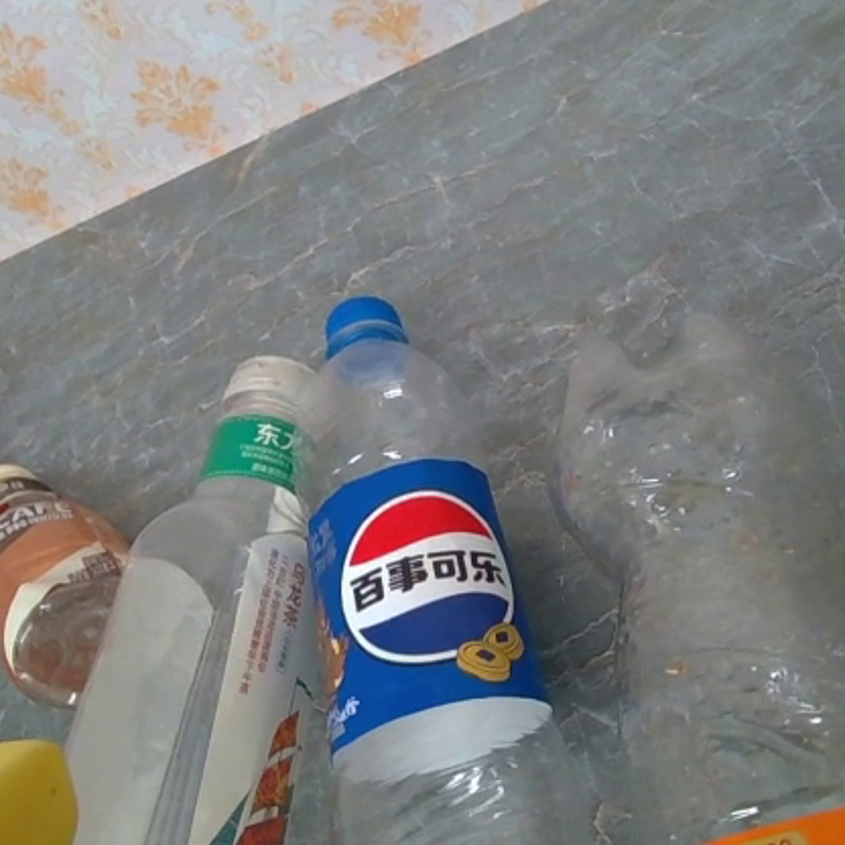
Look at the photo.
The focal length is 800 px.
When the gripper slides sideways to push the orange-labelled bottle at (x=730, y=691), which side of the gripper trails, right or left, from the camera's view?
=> left
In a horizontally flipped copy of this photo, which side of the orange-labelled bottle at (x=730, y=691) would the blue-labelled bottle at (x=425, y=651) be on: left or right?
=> right
